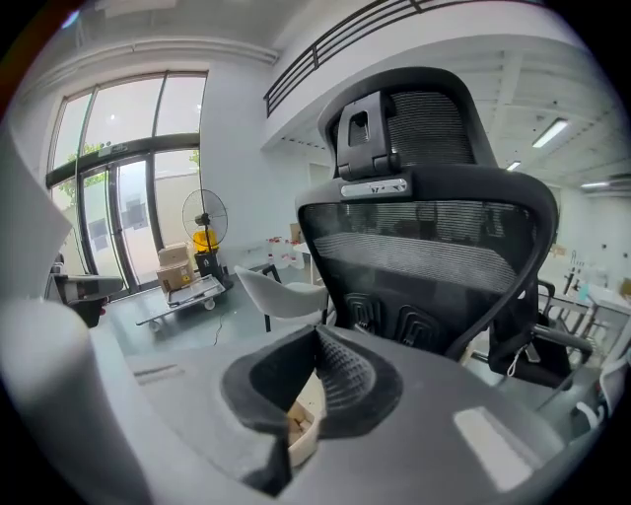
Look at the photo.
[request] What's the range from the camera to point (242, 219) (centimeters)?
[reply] ~264.5 cm
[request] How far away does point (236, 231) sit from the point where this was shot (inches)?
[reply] ~102.3 in
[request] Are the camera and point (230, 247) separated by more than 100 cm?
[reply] yes
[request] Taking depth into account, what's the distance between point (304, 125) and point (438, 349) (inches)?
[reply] ~136.0 in
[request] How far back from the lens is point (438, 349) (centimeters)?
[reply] ~28.5 cm
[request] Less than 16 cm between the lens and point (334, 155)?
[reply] no
